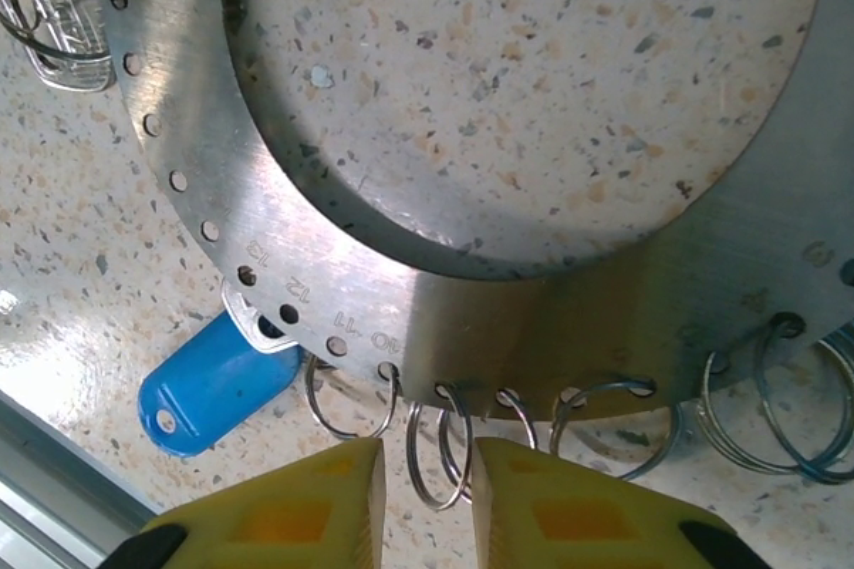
Is the TCP nearer the silver key at (64, 33) or the blue key at (220, 389)?
=> the blue key
